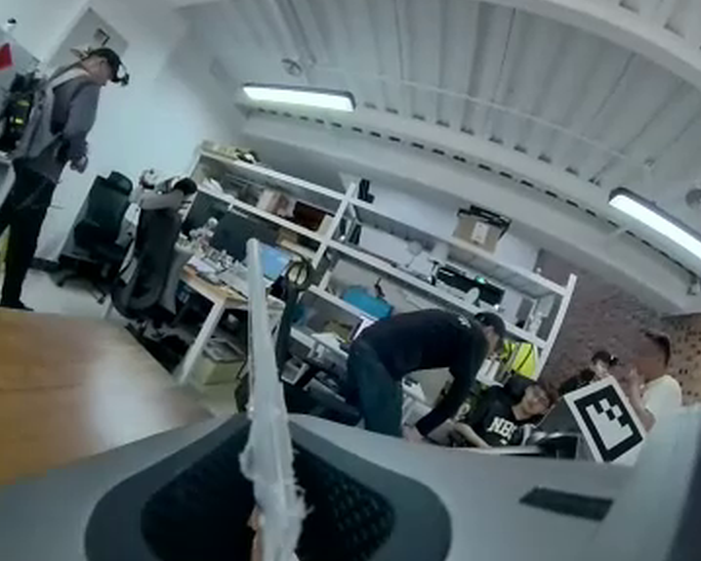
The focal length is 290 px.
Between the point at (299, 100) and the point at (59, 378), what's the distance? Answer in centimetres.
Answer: 270.7 centimetres.
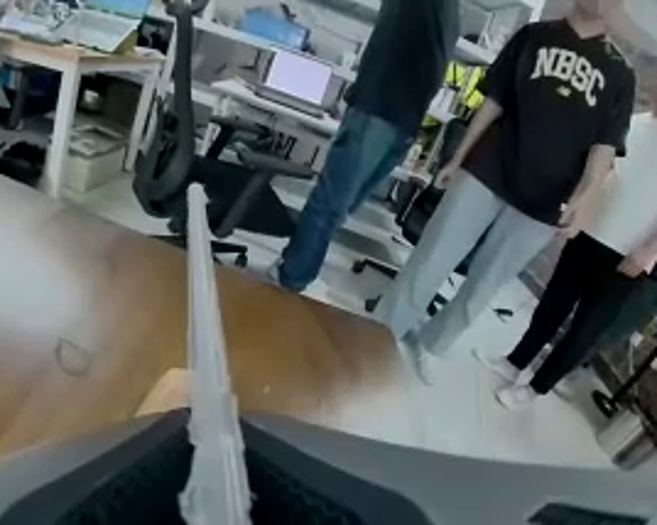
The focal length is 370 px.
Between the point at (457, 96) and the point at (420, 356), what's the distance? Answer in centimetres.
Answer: 157.1 centimetres.
